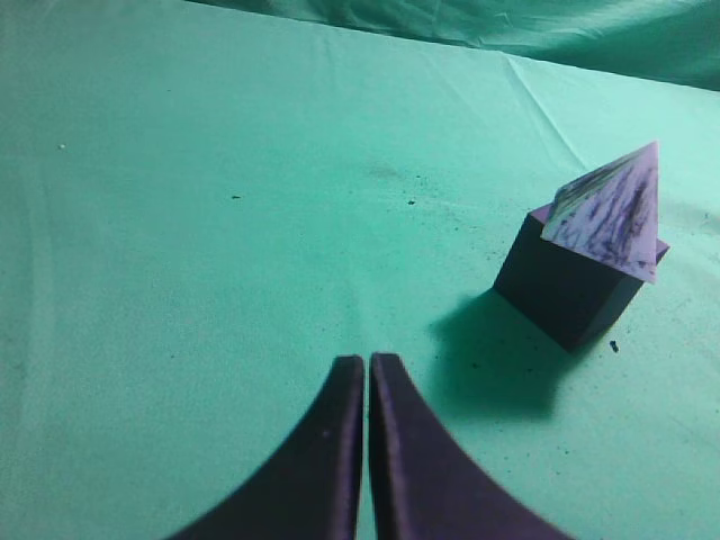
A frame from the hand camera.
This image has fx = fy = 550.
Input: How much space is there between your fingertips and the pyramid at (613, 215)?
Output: 21.2 cm.
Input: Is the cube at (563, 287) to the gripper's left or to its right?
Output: Right, I think.
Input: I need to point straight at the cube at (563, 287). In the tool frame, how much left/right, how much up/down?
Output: It's 10.9 cm to the right and 5.7 cm down.
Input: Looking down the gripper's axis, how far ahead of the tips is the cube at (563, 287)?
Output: Roughly 18.1 cm.
